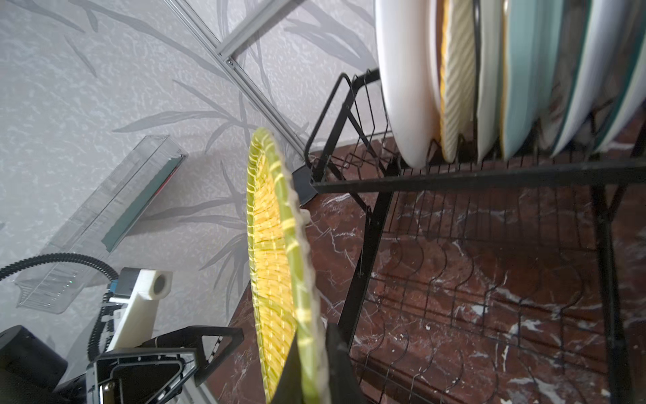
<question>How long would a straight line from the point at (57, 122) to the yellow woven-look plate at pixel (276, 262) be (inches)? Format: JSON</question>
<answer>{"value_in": 23.4}</answer>
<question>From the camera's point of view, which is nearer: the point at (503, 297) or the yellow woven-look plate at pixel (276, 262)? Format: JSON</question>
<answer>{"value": "yellow woven-look plate at pixel (276, 262)"}</answer>
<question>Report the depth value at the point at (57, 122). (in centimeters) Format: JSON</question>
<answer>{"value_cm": 45.0}</answer>
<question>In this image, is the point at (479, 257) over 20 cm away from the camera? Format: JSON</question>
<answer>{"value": true}</answer>
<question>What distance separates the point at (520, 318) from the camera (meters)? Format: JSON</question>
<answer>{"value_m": 0.298}</answer>
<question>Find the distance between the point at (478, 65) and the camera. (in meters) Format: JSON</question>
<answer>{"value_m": 0.128}</answer>
